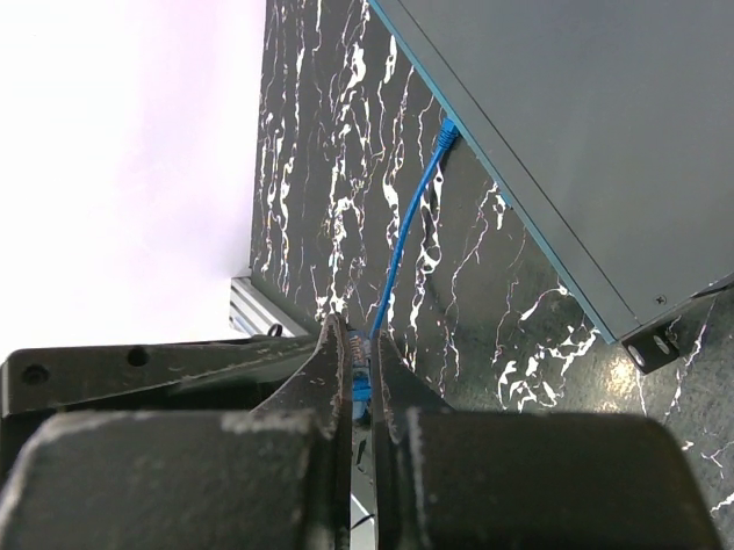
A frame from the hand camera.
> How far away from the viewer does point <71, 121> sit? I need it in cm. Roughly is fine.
57 centimeters
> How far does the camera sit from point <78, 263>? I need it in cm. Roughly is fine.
63 centimeters
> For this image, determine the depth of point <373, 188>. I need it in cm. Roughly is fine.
45 centimeters
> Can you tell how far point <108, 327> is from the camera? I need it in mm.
689 millimeters
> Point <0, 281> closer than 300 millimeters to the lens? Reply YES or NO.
NO
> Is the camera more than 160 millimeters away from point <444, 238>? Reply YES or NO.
YES
